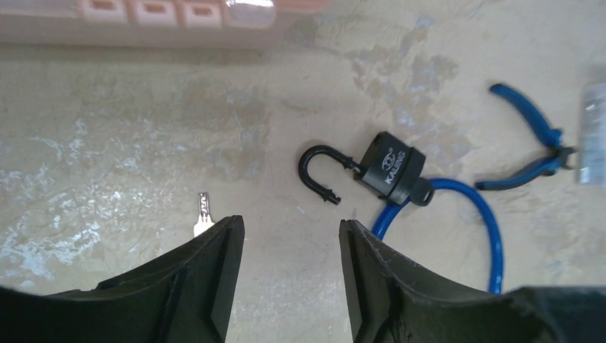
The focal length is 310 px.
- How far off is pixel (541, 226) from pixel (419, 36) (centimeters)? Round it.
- 28cm
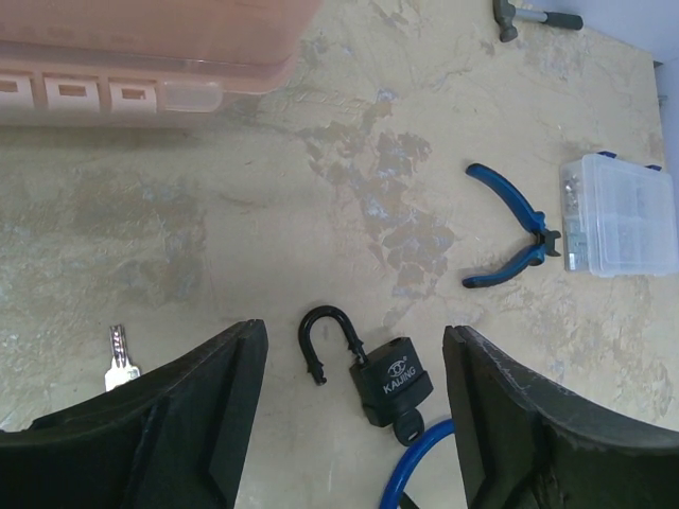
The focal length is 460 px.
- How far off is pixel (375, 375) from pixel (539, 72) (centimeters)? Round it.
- 41cm
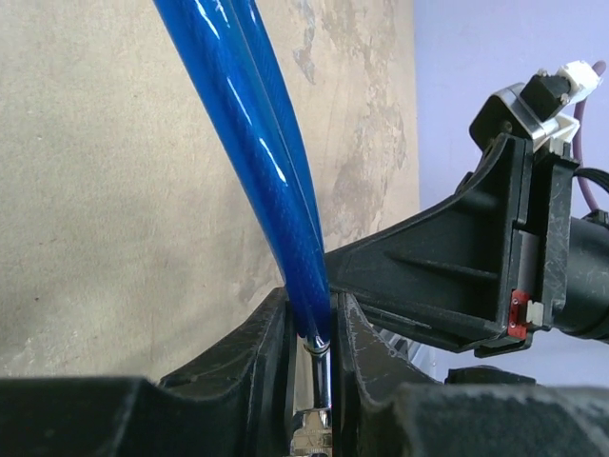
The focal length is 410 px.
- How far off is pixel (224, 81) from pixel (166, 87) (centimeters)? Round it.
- 13cm
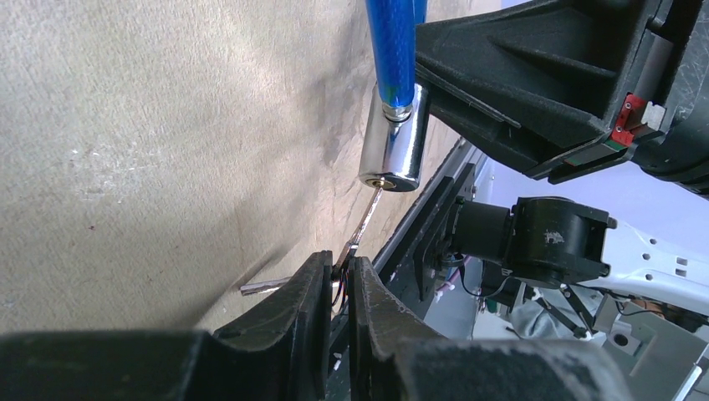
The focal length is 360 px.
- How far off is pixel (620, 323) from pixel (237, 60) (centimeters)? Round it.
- 94cm
